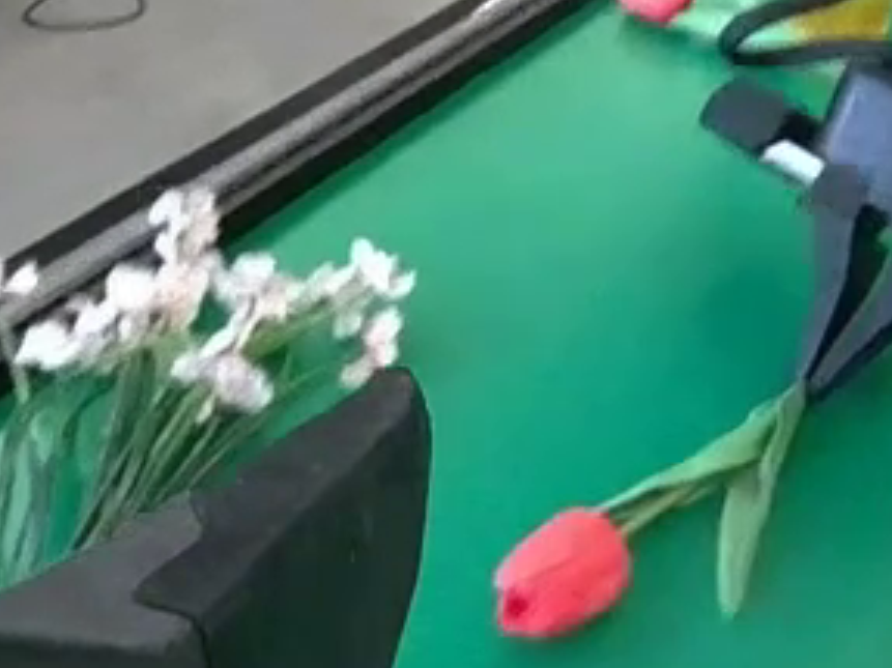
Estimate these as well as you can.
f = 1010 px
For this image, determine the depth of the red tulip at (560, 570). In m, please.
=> 0.329 m
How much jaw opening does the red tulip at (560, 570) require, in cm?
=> 3.3 cm
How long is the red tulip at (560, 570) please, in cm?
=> 5.1 cm
